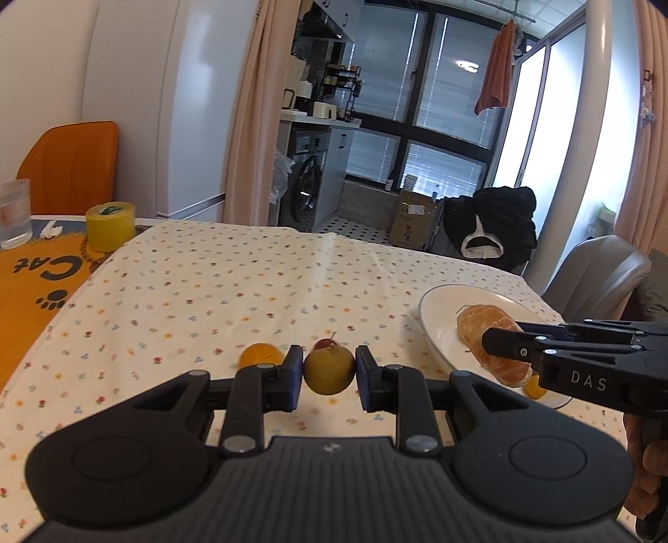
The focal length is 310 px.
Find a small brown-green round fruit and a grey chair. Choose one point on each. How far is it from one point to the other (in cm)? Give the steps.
Small brown-green round fruit: at (328, 370), depth ≈ 13.0 cm
Grey chair: at (596, 272), depth ≈ 86.7 cm
Difference across the image ≈ 101.7 cm
Depth difference = 86.7 − 13.0 = 73.7 cm
Total distance = √(difference across the image² + depth difference²) = √(101.7² + 73.7²) = 125.6 cm
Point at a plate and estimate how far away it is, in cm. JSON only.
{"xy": [433, 308], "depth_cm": 33.5}
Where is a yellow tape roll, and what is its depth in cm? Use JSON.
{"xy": [109, 225], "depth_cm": 34.5}
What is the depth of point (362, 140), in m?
2.689
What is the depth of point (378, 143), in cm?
266.1
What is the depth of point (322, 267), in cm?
41.8
